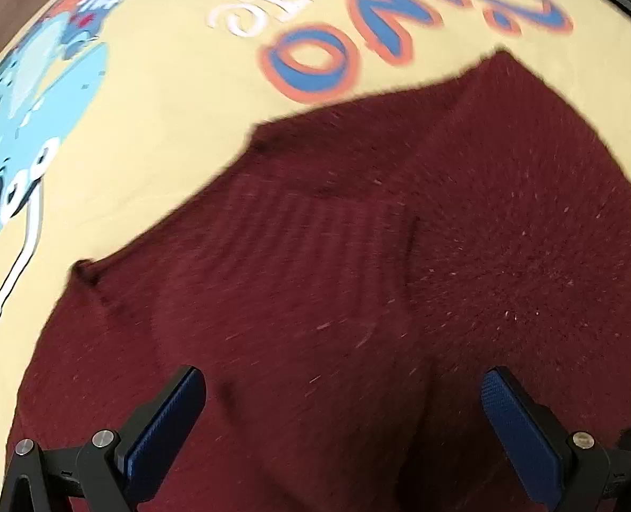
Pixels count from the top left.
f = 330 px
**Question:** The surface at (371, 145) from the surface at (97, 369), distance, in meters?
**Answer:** Approximately 0.245 metres

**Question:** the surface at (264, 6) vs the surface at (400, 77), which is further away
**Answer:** The surface at (264, 6)

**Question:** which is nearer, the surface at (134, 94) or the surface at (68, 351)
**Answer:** The surface at (68, 351)

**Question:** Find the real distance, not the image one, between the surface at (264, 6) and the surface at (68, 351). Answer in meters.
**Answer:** Approximately 0.416 metres

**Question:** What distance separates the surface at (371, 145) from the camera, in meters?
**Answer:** Approximately 0.189 metres

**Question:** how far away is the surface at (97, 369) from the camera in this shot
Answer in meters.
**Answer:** Approximately 0.192 metres

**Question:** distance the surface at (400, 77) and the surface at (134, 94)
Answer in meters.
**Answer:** Approximately 0.295 metres

